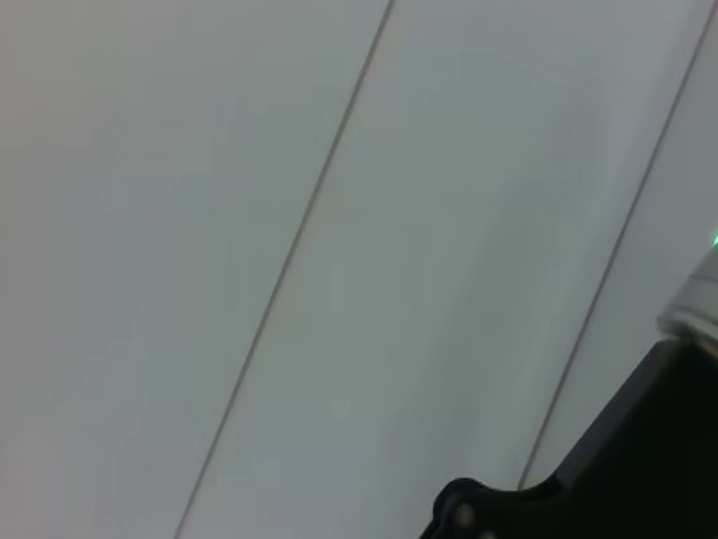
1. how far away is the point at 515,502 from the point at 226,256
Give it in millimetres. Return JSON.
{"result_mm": 331}
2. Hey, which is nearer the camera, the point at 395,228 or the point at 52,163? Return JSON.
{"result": "point at 52,163"}
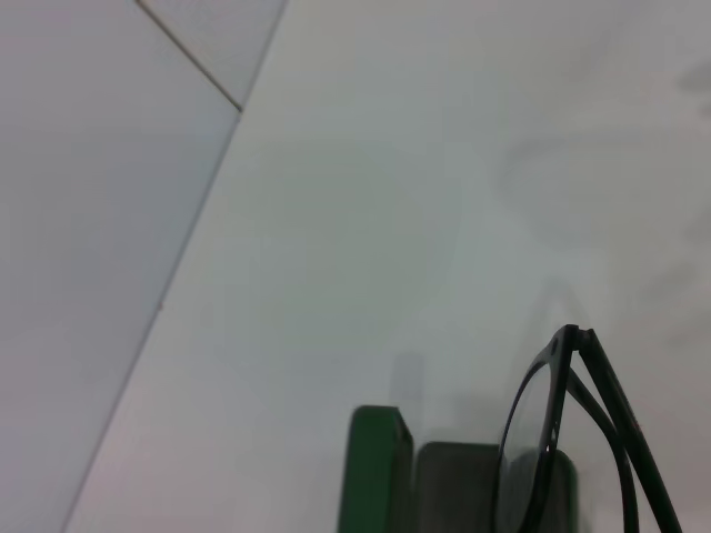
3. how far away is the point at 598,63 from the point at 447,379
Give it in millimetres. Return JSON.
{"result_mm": 178}
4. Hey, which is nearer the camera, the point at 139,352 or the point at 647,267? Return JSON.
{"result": "point at 647,267"}
